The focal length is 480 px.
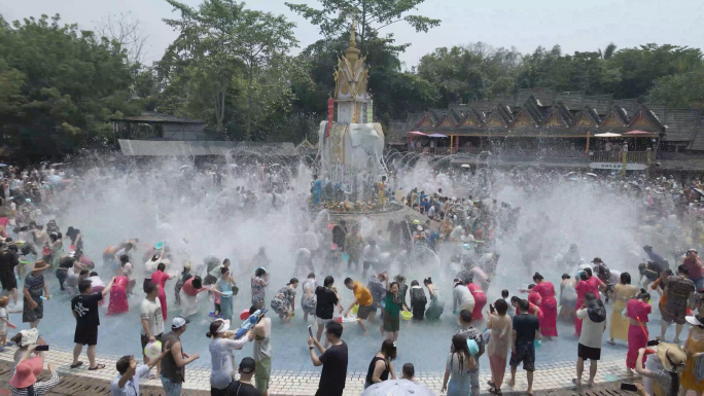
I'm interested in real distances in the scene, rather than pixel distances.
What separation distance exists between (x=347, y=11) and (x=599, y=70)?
29869mm

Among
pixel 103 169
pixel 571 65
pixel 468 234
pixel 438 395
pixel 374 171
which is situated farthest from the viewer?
pixel 571 65

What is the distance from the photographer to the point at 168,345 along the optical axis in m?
5.40

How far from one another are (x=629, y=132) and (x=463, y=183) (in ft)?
46.4

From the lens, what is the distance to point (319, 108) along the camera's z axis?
1921 inches

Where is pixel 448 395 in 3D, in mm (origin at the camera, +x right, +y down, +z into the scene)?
(1149, 2359, 5738)

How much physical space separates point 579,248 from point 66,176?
2617 centimetres

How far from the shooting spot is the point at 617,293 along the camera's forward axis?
8055 millimetres

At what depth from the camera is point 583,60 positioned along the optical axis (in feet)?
182

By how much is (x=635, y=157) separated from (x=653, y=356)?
32017 millimetres

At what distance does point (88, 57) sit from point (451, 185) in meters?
26.4

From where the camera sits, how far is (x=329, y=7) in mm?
46000

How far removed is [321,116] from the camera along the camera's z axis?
162 feet

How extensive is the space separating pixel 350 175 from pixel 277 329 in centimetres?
1088

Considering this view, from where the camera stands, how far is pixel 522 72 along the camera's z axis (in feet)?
197

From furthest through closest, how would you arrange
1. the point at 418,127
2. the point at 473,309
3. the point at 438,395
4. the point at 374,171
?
the point at 418,127
the point at 374,171
the point at 473,309
the point at 438,395

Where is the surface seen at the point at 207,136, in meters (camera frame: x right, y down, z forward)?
(-11.81, -5.04, 39.25)

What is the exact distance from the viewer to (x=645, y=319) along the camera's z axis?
7.20 m

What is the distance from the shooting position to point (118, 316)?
31.4 feet

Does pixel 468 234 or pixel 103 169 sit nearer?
pixel 468 234

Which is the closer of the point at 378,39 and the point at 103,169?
the point at 103,169

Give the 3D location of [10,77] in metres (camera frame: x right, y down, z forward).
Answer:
(-19.77, -6.98, 27.86)

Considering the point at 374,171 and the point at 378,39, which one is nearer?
the point at 374,171
